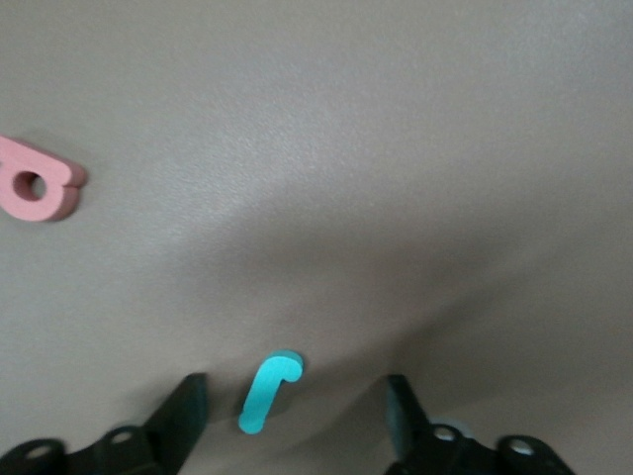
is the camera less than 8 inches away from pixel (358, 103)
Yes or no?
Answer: yes
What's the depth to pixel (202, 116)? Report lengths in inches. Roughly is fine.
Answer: about 5 inches
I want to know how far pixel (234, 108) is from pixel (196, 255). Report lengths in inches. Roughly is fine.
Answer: about 2 inches
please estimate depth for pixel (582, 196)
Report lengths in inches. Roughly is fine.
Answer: about 6 inches
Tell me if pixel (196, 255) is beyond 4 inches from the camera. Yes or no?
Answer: yes
